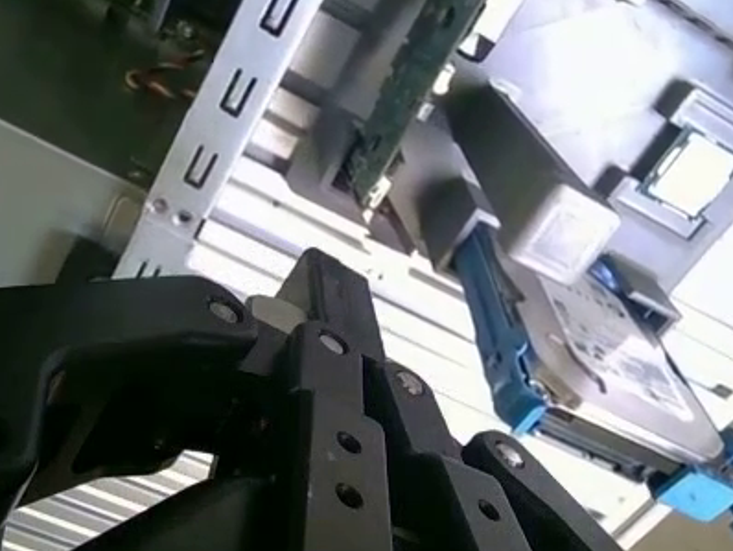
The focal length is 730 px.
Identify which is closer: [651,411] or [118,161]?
[118,161]

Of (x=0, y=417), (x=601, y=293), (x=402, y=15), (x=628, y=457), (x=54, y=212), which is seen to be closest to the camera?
(x=0, y=417)

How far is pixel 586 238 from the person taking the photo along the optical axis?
0.237 meters

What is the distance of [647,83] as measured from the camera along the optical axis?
355 millimetres

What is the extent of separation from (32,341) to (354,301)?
73 millimetres

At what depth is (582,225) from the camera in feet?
0.770

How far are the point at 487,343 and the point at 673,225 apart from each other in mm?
149

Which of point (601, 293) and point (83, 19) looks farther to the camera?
point (601, 293)

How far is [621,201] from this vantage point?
37.2cm

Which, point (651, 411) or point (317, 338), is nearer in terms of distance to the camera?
point (317, 338)

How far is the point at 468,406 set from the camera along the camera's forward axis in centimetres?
45.1

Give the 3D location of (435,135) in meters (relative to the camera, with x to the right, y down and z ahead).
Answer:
(0.033, -0.067, 0.360)

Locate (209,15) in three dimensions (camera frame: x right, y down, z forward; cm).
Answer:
(-4.1, -6.7, 18.8)

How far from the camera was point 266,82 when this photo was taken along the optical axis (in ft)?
0.585

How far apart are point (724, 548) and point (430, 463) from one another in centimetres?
193.8

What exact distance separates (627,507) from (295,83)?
0.360 metres

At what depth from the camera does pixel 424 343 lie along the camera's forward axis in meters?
0.426

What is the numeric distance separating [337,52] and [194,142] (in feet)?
0.580

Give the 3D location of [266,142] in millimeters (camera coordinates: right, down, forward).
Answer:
(-50, -65, 362)

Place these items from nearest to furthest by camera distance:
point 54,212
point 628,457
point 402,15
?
point 54,212 < point 628,457 < point 402,15

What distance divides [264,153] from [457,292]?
132 mm

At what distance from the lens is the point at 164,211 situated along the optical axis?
19.3cm

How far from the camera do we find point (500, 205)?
0.876 feet
